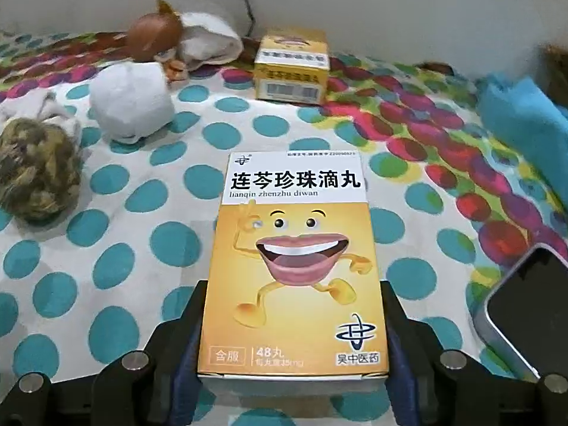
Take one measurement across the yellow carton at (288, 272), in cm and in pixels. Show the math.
Physical size ≈ 5.0 cm
Edges: (209, 273), (377, 271)
Size in pixels = √((377 − 209)² + (273 − 271)²) = 168 px
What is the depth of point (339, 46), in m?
0.34
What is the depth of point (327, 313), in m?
0.10
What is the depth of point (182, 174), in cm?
19.9
